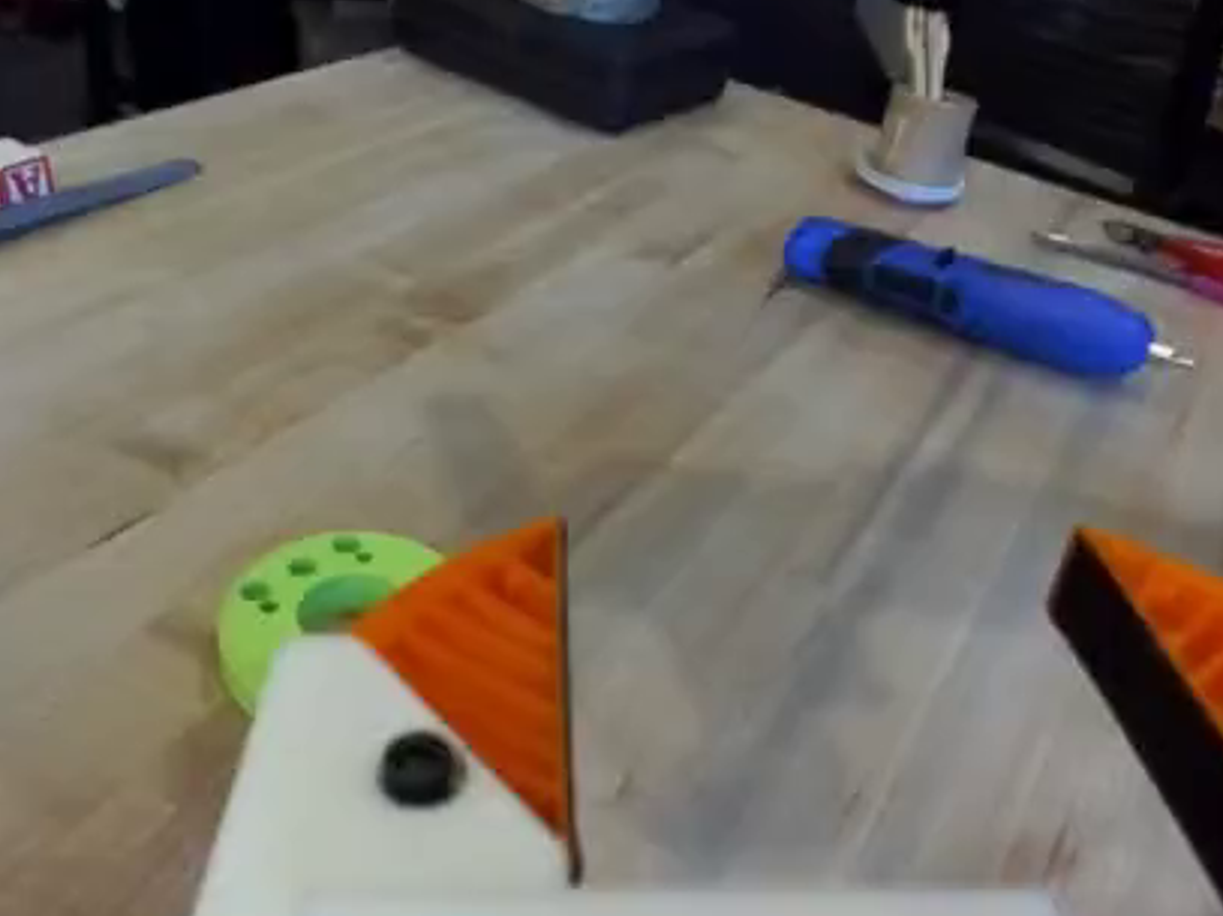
From the image, estimate how long the blue screwdriver really is. Answer in meters.
approximately 0.244 metres
